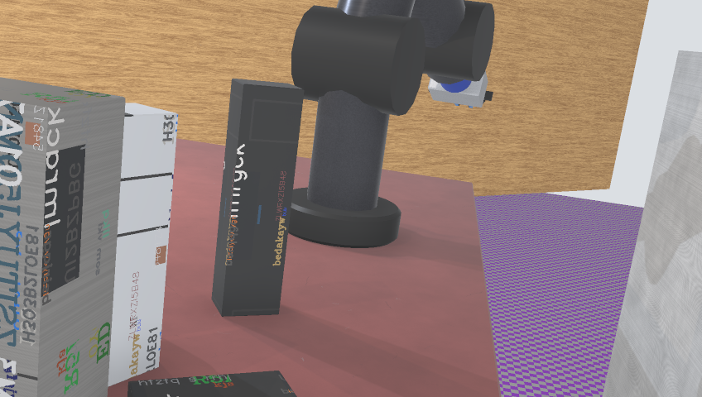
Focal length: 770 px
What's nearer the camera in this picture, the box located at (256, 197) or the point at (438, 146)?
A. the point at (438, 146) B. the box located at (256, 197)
B. the box located at (256, 197)
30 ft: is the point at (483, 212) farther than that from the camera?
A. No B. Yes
A. No
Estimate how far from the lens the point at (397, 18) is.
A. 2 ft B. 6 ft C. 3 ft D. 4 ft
C. 3 ft
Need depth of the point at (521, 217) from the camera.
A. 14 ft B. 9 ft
A. 14 ft
